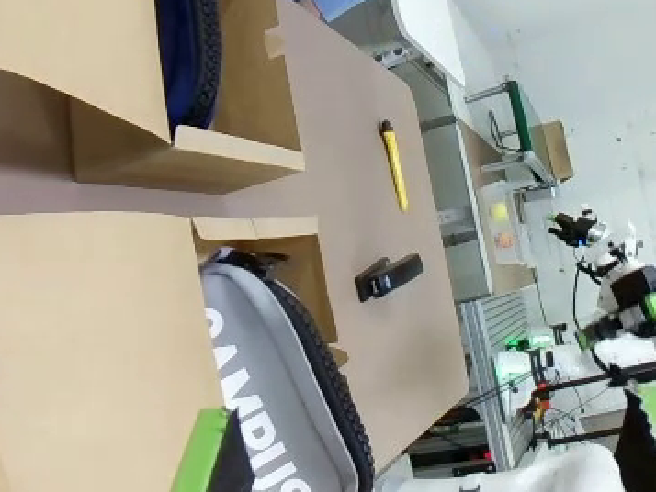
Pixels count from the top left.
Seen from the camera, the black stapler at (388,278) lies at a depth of 85.3 cm.
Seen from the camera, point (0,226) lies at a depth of 24.9 cm.
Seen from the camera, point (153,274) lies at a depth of 34.7 cm.
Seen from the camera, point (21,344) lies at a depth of 24.4 cm.
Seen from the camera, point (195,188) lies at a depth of 54.4 cm.
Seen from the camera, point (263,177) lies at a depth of 54.0 cm.
